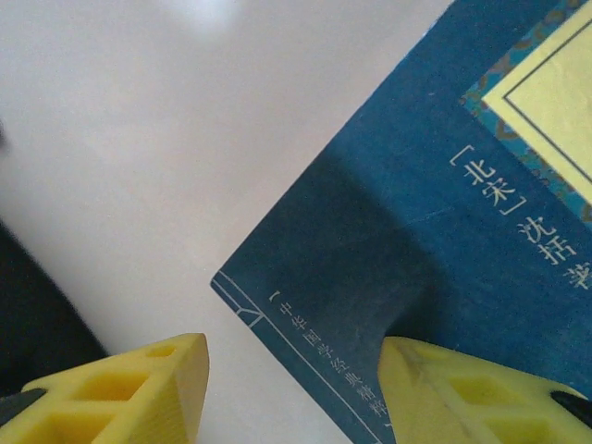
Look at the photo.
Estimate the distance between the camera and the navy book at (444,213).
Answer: It's about 7.7 cm away.
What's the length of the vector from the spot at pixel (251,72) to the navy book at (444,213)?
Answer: The distance is about 5.7 cm.
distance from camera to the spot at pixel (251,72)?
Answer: It's roughly 9.0 cm from the lens.
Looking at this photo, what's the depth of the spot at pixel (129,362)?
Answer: Approximately 7.4 cm.
